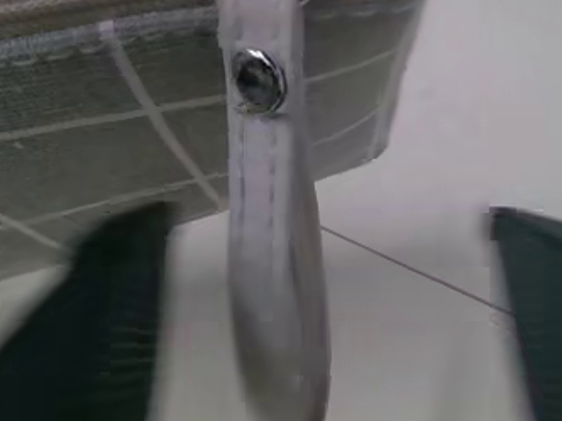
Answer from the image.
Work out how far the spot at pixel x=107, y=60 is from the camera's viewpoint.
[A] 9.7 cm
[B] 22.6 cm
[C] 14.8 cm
A
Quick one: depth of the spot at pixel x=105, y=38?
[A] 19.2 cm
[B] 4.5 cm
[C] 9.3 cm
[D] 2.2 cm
C
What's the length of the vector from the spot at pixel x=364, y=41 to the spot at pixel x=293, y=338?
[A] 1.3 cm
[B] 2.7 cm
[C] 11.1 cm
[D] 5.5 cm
D
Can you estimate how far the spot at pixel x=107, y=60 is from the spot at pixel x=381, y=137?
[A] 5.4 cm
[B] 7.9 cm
B
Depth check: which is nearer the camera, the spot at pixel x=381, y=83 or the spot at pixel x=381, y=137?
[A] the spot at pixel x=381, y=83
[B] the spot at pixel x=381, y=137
A
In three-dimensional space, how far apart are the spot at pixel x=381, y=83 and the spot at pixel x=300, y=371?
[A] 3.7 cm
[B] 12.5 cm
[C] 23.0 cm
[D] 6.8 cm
D
